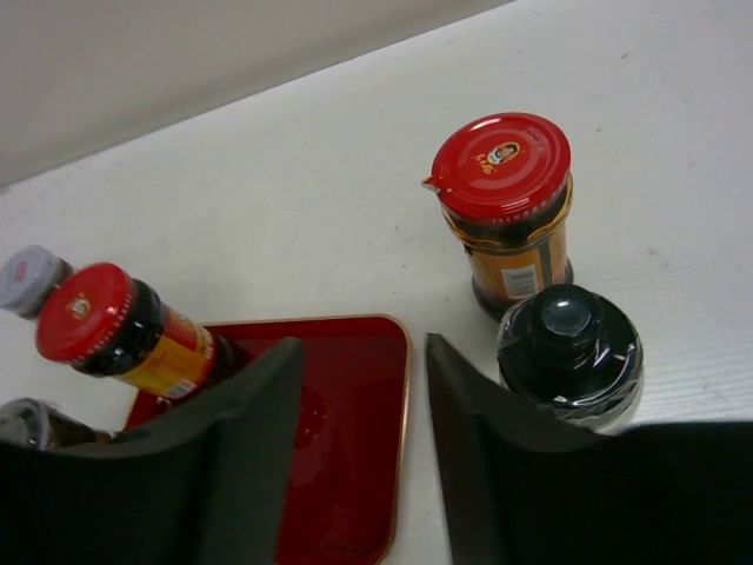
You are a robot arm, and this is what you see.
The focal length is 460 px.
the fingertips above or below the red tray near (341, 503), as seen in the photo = above
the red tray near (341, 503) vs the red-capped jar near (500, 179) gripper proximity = red-capped jar
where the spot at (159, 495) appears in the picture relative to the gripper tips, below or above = below
